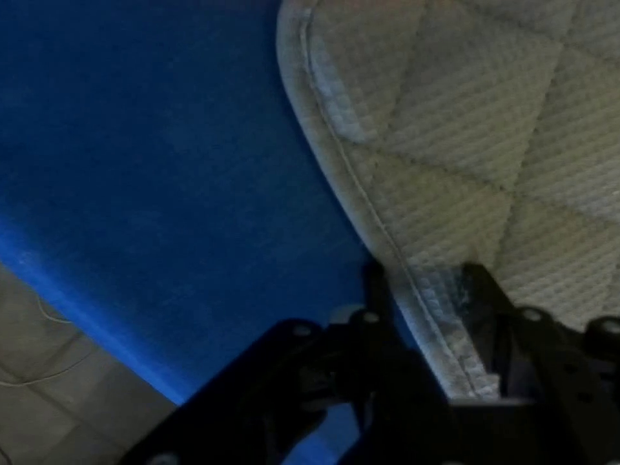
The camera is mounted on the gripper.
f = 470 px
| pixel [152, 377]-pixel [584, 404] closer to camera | pixel [584, 404] |
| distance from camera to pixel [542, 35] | 15.2 cm |
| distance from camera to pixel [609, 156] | 16.2 cm |
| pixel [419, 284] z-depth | 16.0 cm |
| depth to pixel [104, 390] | 114.4 cm |
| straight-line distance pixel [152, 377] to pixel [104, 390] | 111.1 cm |
